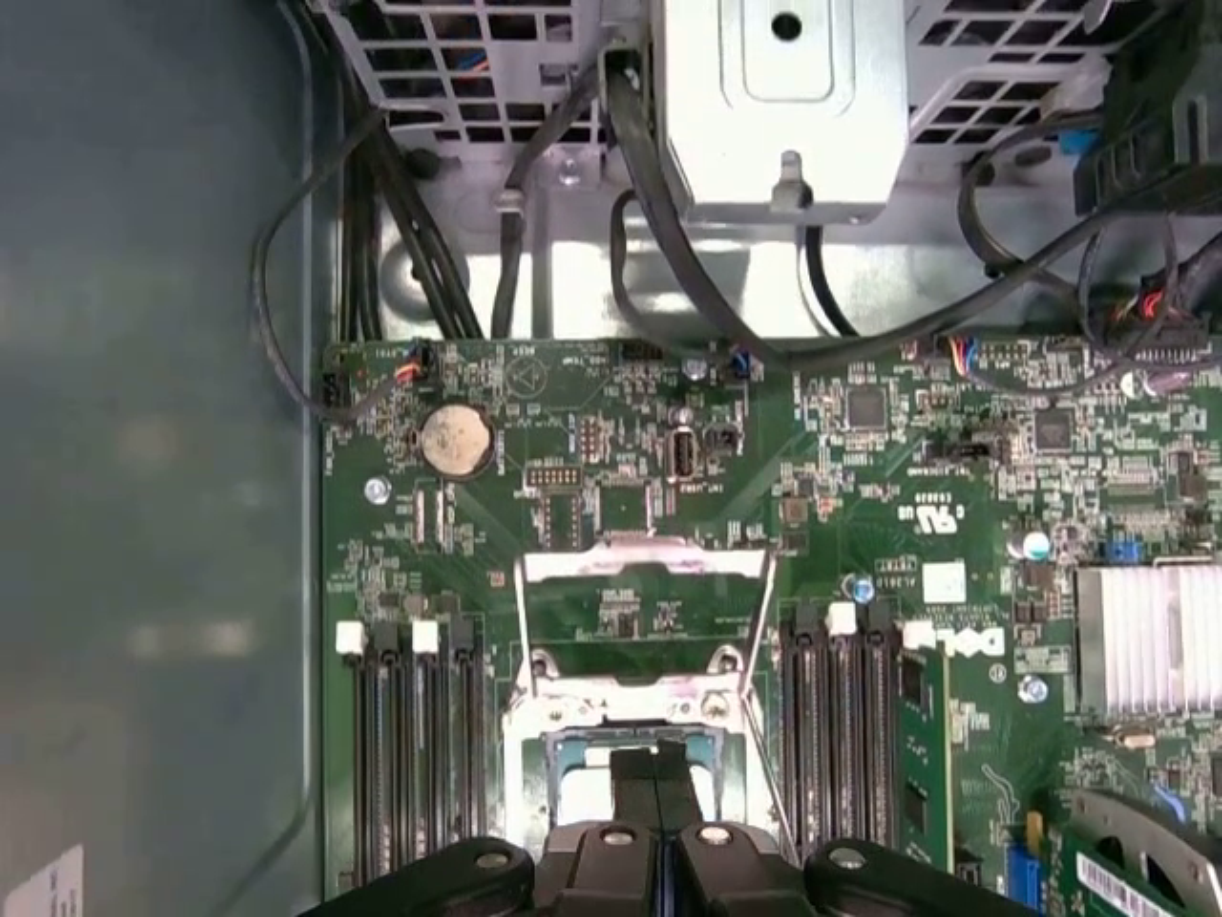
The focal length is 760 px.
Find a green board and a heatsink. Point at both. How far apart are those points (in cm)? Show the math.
Green board: pixel (888, 472), depth ≈ 22.8 cm
Heatsink: pixel (1148, 619), depth ≈ 21.8 cm
Difference across the image ≈ 8.4 cm
Depth difference = 22.8 - 21.8 = 1.0 cm
Distance = sqrt(difference across the image^2 + depth difference^2) = sqrt(8.4^2 + 1.0^2) = 8.5 cm
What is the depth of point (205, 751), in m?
0.156
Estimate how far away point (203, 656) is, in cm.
15.6
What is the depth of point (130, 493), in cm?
13.3
